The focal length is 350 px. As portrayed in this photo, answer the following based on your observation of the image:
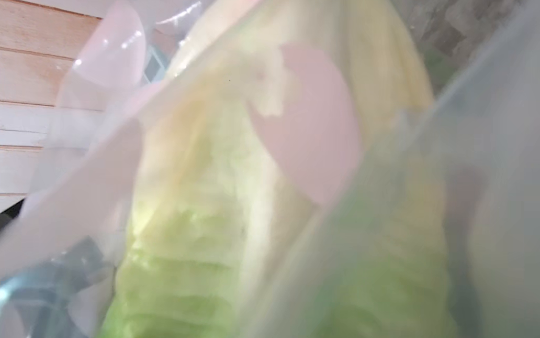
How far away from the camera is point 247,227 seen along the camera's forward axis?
2.79 inches

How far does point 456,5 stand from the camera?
0.109 meters

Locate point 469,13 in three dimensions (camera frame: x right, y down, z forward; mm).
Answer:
(62, -45, 105)

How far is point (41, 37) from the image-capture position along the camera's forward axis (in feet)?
1.810

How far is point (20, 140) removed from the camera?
57.9 centimetres

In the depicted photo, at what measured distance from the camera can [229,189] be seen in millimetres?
71

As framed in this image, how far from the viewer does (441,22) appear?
114 millimetres

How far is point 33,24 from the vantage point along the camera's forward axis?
21.42 inches

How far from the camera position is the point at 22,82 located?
0.558 meters

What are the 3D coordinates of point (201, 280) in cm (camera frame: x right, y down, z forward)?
(-1.4, 2.2, 7.6)

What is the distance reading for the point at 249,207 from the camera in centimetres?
7.0

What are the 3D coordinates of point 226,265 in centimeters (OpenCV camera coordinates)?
(-0.9, 1.9, 7.4)
